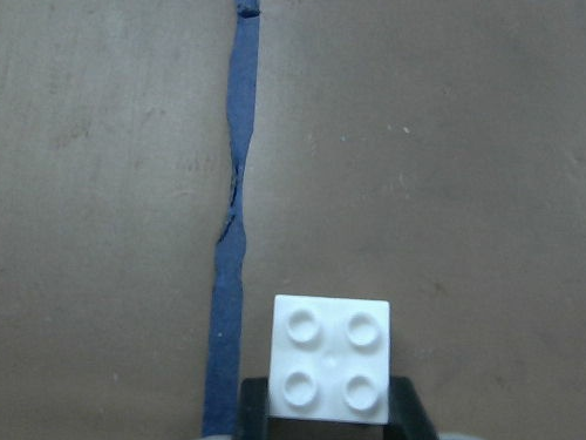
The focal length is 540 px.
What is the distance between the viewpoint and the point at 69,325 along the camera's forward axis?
17.3 centimetres

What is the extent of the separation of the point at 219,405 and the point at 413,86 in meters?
0.125

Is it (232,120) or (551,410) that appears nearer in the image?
(551,410)

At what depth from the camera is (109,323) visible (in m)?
0.173

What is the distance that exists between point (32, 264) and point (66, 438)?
5.6cm

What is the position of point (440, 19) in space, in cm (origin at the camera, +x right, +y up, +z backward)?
(5.4, 7.3, -19.8)

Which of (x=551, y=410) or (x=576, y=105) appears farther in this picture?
(x=576, y=105)

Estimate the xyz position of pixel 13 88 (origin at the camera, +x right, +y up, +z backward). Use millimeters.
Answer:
(-102, 48, -195)

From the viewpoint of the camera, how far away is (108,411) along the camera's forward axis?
16.6 cm

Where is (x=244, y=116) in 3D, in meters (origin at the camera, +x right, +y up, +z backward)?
(-0.017, 0.036, -0.190)

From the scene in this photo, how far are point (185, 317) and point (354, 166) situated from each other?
0.245 feet

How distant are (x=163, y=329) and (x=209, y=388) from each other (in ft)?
0.077

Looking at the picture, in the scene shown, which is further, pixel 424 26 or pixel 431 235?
pixel 424 26

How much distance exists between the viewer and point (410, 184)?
7.15 inches

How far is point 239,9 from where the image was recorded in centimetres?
20.1

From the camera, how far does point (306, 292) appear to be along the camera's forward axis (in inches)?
6.83

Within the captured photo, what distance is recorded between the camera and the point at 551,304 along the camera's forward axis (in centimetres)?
17.0

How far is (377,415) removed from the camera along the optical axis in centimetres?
13.8

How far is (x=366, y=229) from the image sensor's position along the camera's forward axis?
178 millimetres

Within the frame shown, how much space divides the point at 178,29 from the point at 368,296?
11.9cm

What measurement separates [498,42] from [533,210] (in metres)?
0.063
